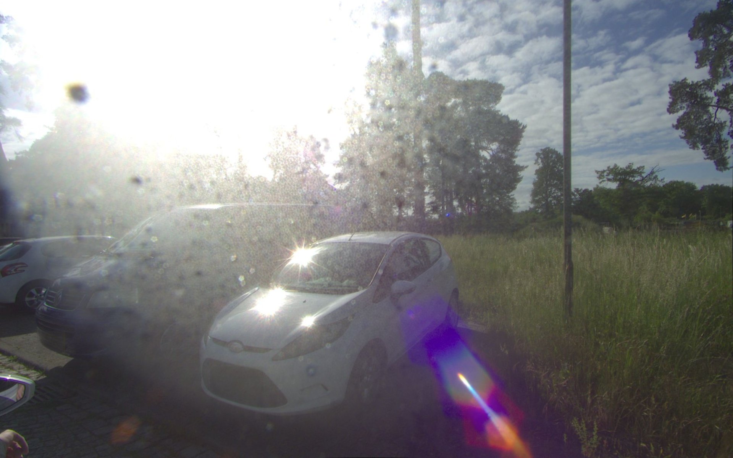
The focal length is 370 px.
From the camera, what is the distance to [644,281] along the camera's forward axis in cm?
368

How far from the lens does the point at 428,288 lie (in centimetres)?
440

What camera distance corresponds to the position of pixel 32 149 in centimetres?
2434

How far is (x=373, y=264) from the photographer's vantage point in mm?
5889

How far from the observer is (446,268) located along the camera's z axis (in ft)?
16.8

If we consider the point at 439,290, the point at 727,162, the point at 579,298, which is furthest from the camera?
the point at 727,162

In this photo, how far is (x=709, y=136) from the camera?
35.0m

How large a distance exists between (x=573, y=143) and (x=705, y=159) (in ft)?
144

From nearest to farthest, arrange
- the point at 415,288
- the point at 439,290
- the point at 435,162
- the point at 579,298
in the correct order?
the point at 415,288, the point at 579,298, the point at 439,290, the point at 435,162

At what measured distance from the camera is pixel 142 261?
4.26m

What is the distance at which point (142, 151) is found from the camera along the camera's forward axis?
2474 cm

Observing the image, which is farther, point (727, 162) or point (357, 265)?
point (727, 162)

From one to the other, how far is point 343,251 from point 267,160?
213 feet

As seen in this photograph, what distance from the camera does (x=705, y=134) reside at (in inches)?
1427

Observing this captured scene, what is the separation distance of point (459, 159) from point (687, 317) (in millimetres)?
42118

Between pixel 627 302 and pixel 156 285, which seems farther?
pixel 156 285

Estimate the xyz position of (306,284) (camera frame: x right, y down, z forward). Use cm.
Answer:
(-65, 50, 400)

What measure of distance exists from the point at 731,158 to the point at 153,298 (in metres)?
47.0

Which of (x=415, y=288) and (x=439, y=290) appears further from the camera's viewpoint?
(x=439, y=290)

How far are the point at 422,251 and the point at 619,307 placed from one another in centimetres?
213

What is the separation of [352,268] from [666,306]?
135 inches

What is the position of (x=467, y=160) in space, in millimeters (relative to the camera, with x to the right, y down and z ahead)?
(11742, -8547, 43997)

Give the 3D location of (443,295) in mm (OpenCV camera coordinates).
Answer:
(987, 743, 4861)
